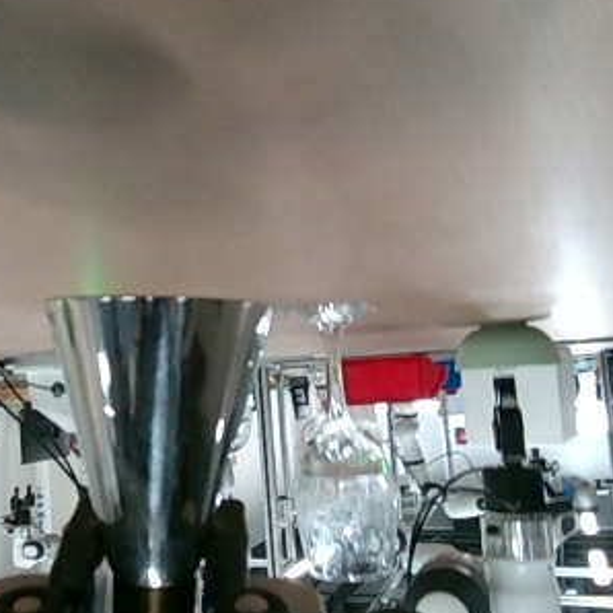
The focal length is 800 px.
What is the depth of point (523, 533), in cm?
87.0
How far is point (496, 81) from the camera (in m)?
0.142
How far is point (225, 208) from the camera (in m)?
0.231
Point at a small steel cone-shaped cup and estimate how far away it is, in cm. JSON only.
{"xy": [157, 367], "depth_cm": 13.0}
